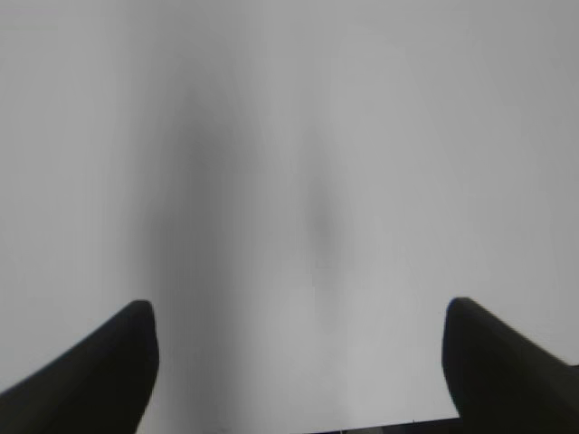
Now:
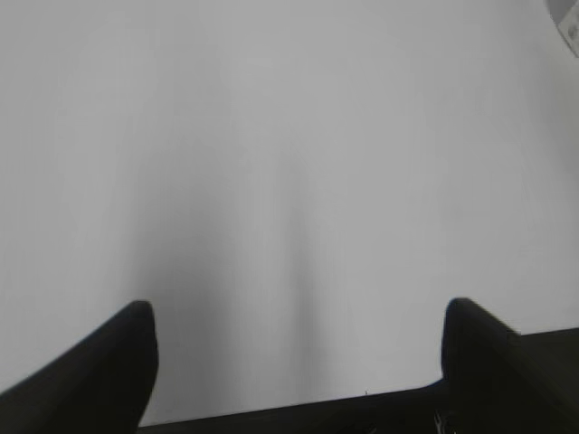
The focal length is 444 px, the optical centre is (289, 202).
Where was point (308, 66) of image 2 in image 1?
[342, 56]
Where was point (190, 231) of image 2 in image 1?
[217, 275]
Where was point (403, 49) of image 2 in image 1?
[464, 28]
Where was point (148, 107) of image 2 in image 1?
[151, 118]
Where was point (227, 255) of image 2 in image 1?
[259, 301]
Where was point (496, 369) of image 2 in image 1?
on the gripper
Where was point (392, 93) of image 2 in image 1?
[447, 95]
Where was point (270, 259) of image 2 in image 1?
[305, 306]
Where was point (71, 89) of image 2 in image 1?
[56, 94]
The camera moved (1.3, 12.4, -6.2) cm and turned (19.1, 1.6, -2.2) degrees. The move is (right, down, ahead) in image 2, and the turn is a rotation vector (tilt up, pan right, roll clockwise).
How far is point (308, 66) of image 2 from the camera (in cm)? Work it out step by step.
Match in image 1: (342, 56)
Lens distortion: small
With the camera's turn undone = (342, 56) rotated by (-19.1, -1.6, 2.2) degrees = (330, 211)
Shift in y = 211 - 66 = 145 px
Pixels from centre = 211 - 202 = 9 px
Depth = (focal length · move down - pixels from centre · move ahead) / shift = (444 · 12.4 - 9 · (-6.2)) / 145 = (5505.6 - (-55.8)) / 145 = 5561.4 / 145 = 38.4 cm
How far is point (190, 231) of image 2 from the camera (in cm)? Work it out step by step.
Match in image 1: (217, 275)
Lens distortion: small
With the camera's turn undone = (217, 275) rotated by (-19.1, -1.6, 2.2) degrees = (188, 440)
Shift in y = 440 - 231 = 209 px
Pixels from centre = 440 - 202 = 238 px
Depth = (focal length · move down - pixels from centre · move ahead) / shift = (444 · 12.4 - 238 · (-6.2)) / 209 = (5505.6 - (-1475.6)) / 209 = 6981.2 / 209 = 33.4 cm
